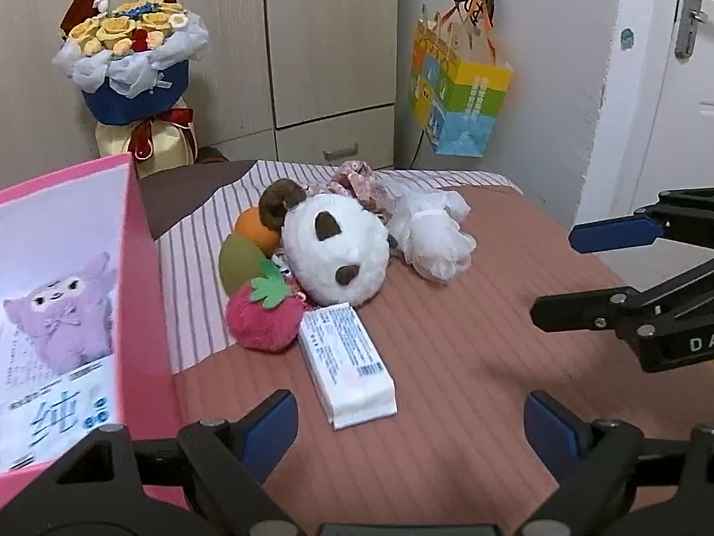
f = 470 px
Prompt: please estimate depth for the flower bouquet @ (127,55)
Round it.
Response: about 55 centimeters

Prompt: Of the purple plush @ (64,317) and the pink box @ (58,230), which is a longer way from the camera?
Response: the pink box

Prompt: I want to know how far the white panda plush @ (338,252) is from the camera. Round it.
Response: about 31 centimeters

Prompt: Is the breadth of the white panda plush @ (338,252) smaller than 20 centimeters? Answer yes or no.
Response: yes

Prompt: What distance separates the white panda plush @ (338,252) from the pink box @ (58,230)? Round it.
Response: about 25 centimeters

